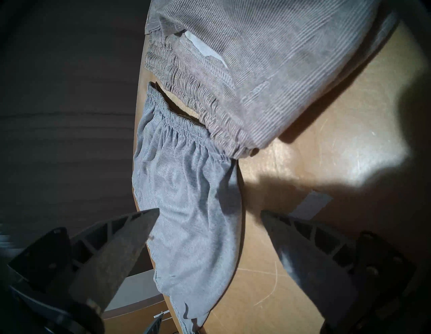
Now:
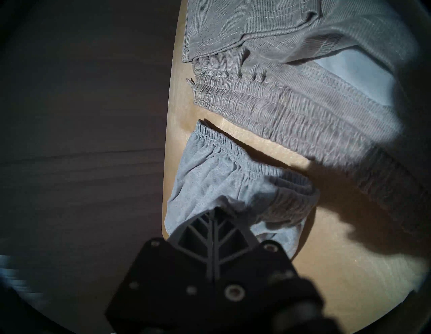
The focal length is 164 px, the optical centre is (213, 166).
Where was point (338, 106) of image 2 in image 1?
[189, 62]
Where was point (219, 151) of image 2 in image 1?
[157, 106]
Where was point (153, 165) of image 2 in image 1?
hidden
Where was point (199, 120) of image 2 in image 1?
[150, 82]
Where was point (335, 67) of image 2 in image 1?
[190, 35]
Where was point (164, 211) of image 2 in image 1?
[133, 168]
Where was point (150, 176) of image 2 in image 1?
[132, 141]
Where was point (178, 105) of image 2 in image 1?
[144, 70]
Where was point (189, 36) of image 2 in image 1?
[151, 13]
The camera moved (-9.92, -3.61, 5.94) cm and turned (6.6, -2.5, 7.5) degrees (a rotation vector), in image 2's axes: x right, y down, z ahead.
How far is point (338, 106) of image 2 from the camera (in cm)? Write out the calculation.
Match in image 1: (189, 62)
Lens distortion: too large to triangulate
Estimated depth ≈ 8.7 cm
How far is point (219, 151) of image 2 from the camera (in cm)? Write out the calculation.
Match in image 1: (157, 106)
Lens distortion: small
Corrected for the turn = (157, 106) rotated by (-6.6, 2.5, -7.5) degrees = (161, 134)
Parallax in x = 161 - 219 = -58 px
Pixels from centre = 161 - 213 = -52 px
Depth = (focal length * move right - pixels from centre * move ahead) / parallax = (164 * (-9.92) - (-52) * 5.94) / (-58) = (-1626.88 - (-308.88)) / (-58) = -1318 / (-58) = 22.7 cm
